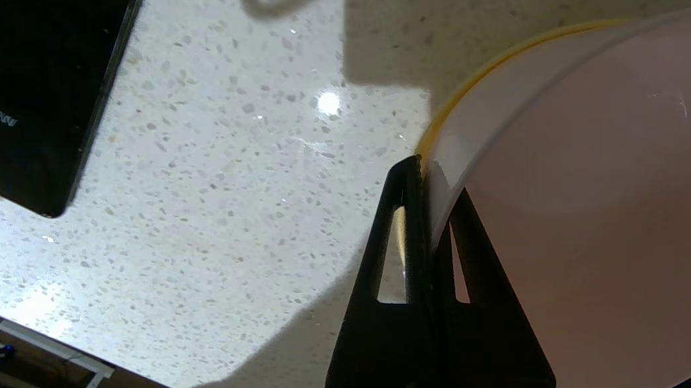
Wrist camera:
How far back from the lens is the point at (x=84, y=69)?

17.8 cm

Work out how far the point at (x=476, y=32) is from the camera's viewpoint.

15.7 cm

Which sits closer to the camera, the point at (x=299, y=237) or the point at (x=402, y=108), in this frame?

the point at (x=402, y=108)

Give the depth of the point at (x=325, y=131) relative to the camera.

18.5 cm

Where along the depth axis is the point at (x=359, y=188), counting from the camera?

19.7 cm

Depth estimate for the point at (x=110, y=151), please.

20.3 cm

Distance, the point at (x=110, y=151) to the point at (x=359, y=188)?

11.4 cm

